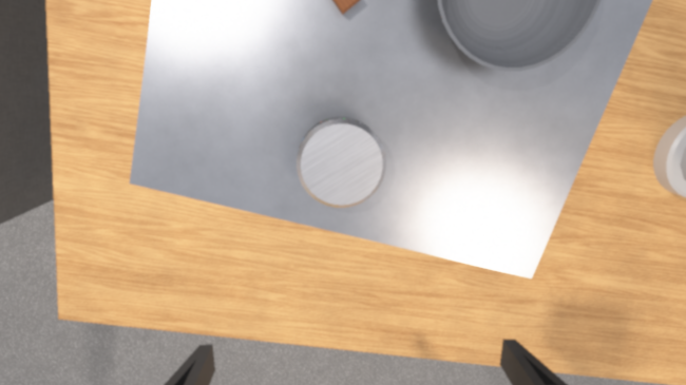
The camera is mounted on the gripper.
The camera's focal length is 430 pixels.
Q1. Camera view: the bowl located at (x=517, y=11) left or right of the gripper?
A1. right

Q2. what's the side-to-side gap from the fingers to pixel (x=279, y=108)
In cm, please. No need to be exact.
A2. left 6 cm

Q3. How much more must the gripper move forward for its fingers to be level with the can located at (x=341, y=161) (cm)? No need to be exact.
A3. approx. 27 cm

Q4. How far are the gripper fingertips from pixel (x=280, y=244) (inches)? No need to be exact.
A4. approx. 13 in

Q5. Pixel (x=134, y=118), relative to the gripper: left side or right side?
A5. left

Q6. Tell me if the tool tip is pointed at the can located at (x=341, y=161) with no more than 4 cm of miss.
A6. yep

